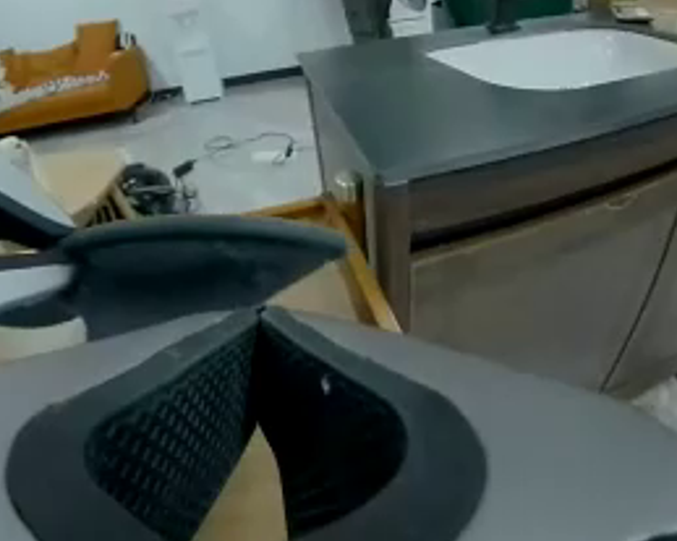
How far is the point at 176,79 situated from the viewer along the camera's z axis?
2.845 meters

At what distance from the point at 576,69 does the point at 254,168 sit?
1624 millimetres

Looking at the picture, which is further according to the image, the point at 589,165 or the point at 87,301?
the point at 589,165

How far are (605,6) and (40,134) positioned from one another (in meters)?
4.683

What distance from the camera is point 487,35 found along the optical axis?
601 millimetres

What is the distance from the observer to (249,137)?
7.105 feet

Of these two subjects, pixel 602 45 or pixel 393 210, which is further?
pixel 602 45

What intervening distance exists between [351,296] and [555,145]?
0.206 meters

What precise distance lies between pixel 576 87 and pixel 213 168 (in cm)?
179.9

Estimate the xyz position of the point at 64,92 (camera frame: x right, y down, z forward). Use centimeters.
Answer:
(-199.7, -117.0, 222.9)

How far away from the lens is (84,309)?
0.182 m

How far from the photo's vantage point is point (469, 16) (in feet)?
8.399

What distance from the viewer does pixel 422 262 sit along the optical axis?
0.357 m

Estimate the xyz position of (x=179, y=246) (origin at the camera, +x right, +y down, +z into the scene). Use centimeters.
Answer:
(-6.6, -0.7, 15.9)

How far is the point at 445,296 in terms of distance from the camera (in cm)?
39.6

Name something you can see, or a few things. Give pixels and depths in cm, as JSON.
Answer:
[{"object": "held slipper", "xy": [186, 254], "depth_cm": 16.2}, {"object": "dark sink counter", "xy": [534, 124], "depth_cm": 32.5}]

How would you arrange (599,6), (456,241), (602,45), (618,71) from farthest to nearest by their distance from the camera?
1. (599,6)
2. (602,45)
3. (618,71)
4. (456,241)

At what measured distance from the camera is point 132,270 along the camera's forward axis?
0.558 ft
